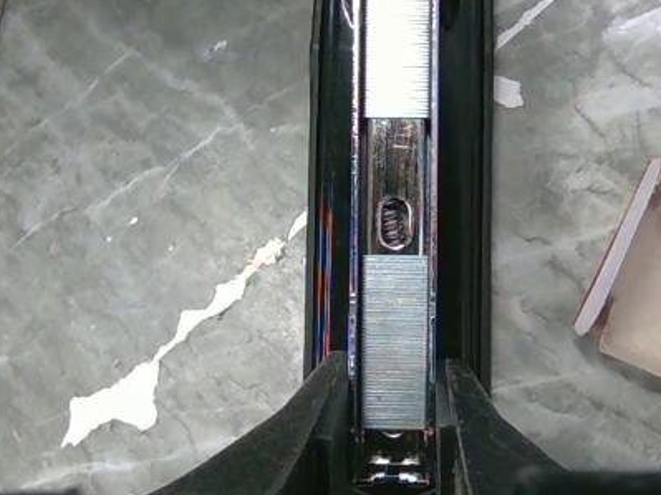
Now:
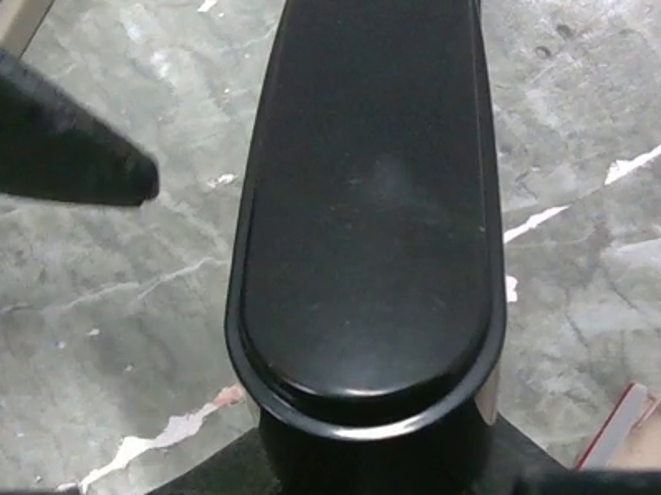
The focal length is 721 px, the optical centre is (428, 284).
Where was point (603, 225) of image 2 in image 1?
[601, 5]
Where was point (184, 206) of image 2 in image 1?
[188, 81]
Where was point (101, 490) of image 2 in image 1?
[171, 365]
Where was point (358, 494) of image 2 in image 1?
on the gripper
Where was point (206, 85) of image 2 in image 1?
out of view
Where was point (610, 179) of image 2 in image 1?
out of view
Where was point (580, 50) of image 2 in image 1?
out of view
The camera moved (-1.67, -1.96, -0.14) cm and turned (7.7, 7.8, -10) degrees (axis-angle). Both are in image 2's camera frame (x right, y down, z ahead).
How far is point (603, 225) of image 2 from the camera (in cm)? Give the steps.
Match in image 1: (601, 5)
Lens distortion: small
Without the rotation = (601, 5) rotated by (-7.7, -7.8, 10) degrees = (530, 140)
Parallax in y = 140 - 225 = -85 px
Pixels from centre = 140 - 284 = -144 px
Depth = (focal length * move down - pixels from centre * move ahead) / parallax = (721 * (-1.96) - (-144) * (-0.14)) / (-85) = (-1413.16 - 20.16) / (-85) = -1433.32 / (-85) = 16.9 cm
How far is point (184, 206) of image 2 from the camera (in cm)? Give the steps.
Match in image 1: (188, 81)
Lens distortion: small
Without the rotation = (188, 81) rotated by (-7.7, -7.8, 10) degrees = (116, 127)
Parallax in y = 127 - 206 = -79 px
Pixels from centre = 127 - 284 = -157 px
Depth = (focal length * move down - pixels from centre * move ahead) / parallax = (721 * (-1.96) - (-157) * (-0.14)) / (-79) = (-1413.16 - 21.98) / (-79) = -1435.14 / (-79) = 18.2 cm
